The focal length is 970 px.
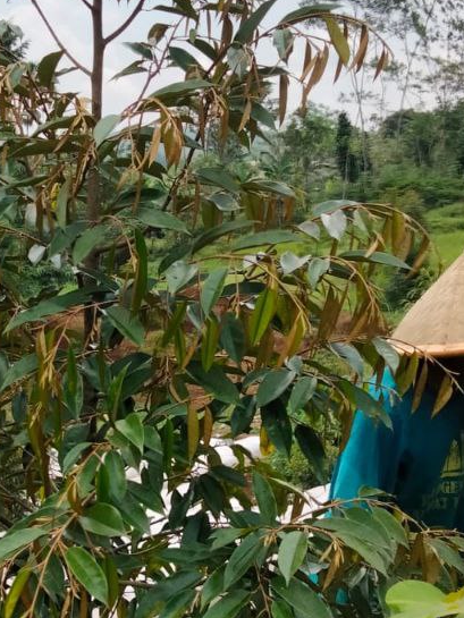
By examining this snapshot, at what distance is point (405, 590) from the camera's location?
71cm

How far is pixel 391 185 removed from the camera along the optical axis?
1845cm

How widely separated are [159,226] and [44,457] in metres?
0.31

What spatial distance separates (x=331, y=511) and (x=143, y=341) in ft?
1.18

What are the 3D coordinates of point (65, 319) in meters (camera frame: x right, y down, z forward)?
(-0.20, 0.01, 1.13)

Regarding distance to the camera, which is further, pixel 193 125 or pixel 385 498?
pixel 385 498

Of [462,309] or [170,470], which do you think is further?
[462,309]

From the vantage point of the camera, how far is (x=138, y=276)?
105cm

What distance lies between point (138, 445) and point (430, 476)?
113 cm

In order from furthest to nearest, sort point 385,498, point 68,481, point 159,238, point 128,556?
point 385,498 → point 159,238 → point 128,556 → point 68,481

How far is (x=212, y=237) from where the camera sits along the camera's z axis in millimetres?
1150

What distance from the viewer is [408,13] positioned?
66.6ft

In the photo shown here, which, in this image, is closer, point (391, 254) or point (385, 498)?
point (391, 254)

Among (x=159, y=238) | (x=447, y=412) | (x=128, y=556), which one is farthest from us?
(x=447, y=412)

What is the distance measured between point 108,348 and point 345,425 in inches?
11.8

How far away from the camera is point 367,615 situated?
127cm

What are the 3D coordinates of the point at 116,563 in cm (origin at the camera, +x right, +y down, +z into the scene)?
(-13, 29, 109)

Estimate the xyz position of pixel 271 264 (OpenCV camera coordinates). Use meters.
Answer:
(0.04, -0.05, 1.05)

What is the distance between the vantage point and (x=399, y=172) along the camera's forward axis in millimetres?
19583

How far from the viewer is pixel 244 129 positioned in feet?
4.36

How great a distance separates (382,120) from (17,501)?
19.9 meters

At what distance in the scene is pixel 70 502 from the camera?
37.4 inches

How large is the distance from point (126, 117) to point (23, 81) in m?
0.18
